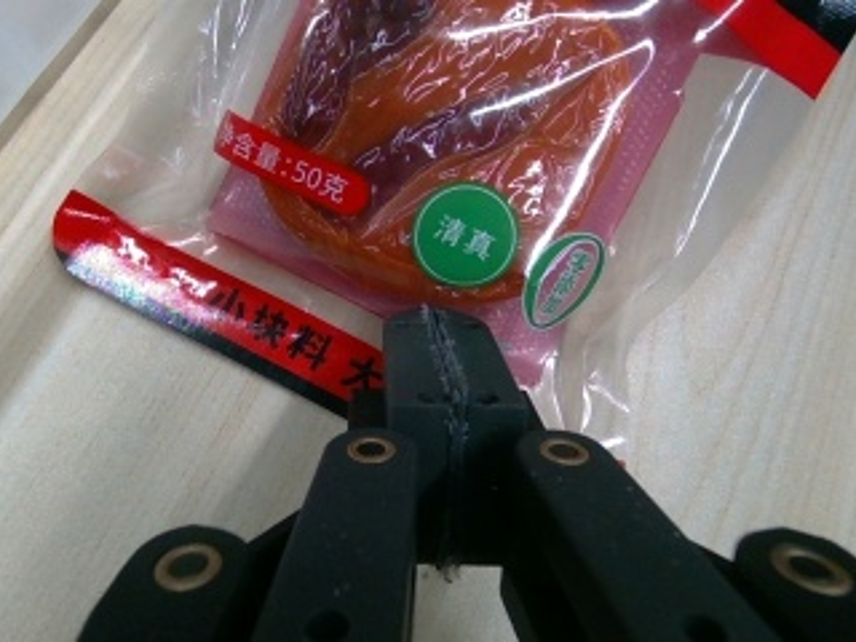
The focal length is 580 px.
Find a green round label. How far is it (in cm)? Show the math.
Position in the image: (464, 234)
Edges: (413, 234), (517, 234)
Size in pixels = 517 - 413 = 104 px
Real size ≈ 1.6 cm
Depth = focal length · real size / size in pixels = 580 · 1.6 / 104 = 8.9 cm
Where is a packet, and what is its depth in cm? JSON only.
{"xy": [480, 159], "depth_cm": 8.8}
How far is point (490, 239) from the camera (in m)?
0.087
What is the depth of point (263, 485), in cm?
10.6
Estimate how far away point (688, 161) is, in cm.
13.4
